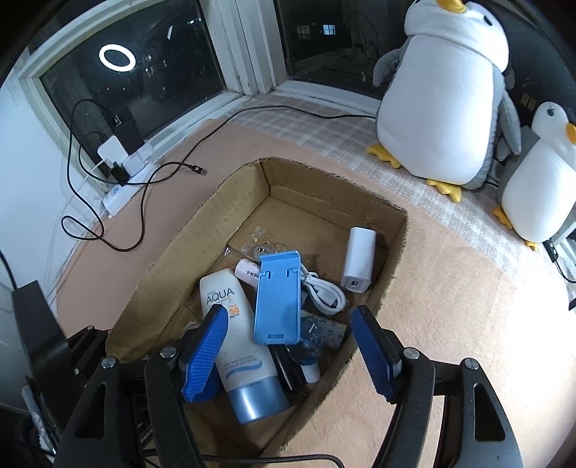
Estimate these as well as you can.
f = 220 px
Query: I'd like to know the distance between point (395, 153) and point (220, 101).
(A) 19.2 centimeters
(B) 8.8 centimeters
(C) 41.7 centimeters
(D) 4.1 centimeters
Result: (C) 41.7 centimeters
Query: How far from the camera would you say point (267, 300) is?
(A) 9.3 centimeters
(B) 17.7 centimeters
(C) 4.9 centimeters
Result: (B) 17.7 centimeters
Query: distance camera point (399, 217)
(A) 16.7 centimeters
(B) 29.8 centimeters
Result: (A) 16.7 centimeters
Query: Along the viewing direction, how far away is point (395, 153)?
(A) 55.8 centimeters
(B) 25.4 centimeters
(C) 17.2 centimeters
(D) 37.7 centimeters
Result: (B) 25.4 centimeters
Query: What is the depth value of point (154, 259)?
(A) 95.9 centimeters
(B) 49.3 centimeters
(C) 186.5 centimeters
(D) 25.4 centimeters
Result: (D) 25.4 centimeters
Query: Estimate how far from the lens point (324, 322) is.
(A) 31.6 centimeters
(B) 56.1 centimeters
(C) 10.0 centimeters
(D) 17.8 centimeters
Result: (D) 17.8 centimeters
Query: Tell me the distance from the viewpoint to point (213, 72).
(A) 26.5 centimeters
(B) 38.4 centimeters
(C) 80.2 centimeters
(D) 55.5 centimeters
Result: (B) 38.4 centimeters
